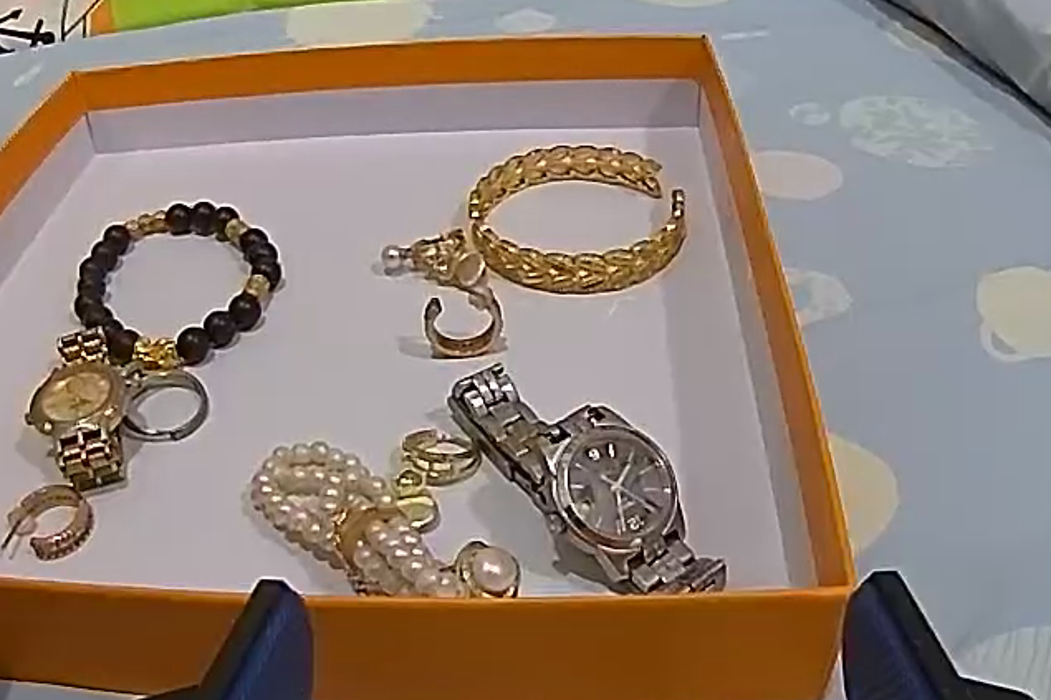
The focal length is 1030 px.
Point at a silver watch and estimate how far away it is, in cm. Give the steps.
Position in the image: (591, 469)
Edge pixels: (548, 523), (646, 435)
Apparent size = sqrt((646 - 548)**2 + (523 - 435)**2) = 132 px
True size ~ 2.4 cm
Distance from the camera = focal length * true size / apparent size = 1030 * 2.4 / 132 = 18.7 cm
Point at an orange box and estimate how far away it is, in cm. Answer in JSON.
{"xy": [343, 146], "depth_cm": 31.2}
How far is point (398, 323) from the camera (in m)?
0.241
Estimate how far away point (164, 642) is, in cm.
14.7
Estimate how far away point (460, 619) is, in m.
0.144
